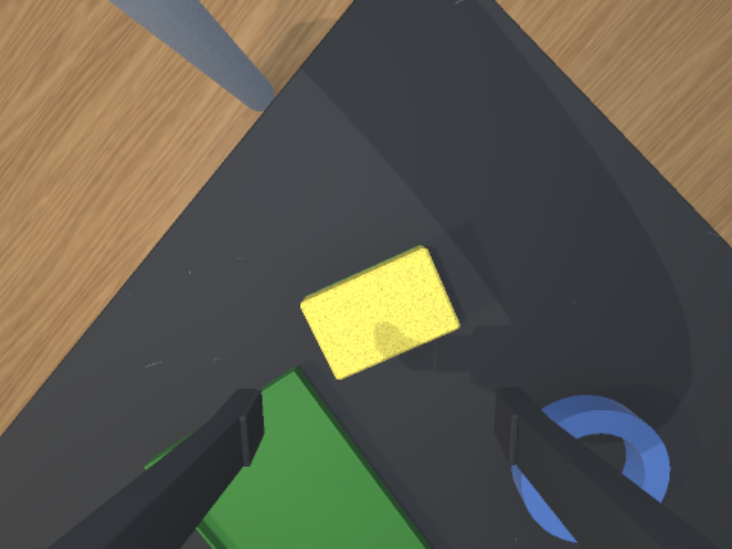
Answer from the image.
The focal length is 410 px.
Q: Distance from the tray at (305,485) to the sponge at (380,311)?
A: ~167 millimeters
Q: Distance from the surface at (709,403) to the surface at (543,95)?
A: ~278 millimeters
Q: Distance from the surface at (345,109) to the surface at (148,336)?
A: ~226 millimeters
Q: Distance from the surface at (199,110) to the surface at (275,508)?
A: ~1129 millimeters
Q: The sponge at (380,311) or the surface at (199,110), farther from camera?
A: The surface at (199,110) is more distant.
